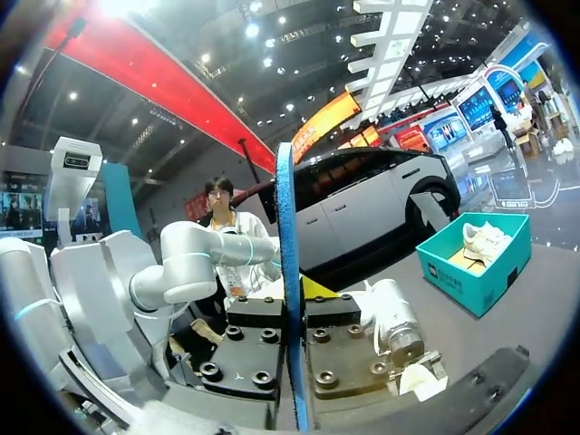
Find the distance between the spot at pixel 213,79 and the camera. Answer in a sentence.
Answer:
That's 4.13 metres.
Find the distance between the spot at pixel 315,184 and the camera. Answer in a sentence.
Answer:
That's 2.67 metres.
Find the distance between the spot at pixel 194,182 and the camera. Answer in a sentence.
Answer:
That's 6.03 metres.
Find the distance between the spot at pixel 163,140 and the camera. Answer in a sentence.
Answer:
That's 4.79 metres.
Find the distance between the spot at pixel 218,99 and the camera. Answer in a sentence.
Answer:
That's 4.53 metres.
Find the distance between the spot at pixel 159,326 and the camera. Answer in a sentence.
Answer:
That's 0.41 metres.
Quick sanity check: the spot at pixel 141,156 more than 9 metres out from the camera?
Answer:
nope
